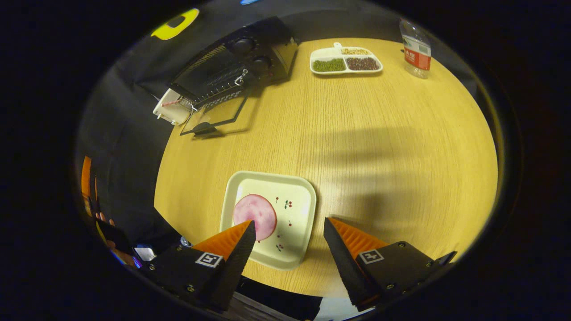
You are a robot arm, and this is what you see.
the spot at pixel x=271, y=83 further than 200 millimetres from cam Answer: yes
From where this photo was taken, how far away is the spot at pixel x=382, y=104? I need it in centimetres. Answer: 17.1 centimetres
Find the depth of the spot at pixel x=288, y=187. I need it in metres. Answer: 0.197 metres
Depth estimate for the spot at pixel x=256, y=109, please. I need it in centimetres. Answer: 27.8 centimetres
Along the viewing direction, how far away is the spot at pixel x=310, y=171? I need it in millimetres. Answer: 193 millimetres
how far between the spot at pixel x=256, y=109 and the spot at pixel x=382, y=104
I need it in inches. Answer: 9.5 inches
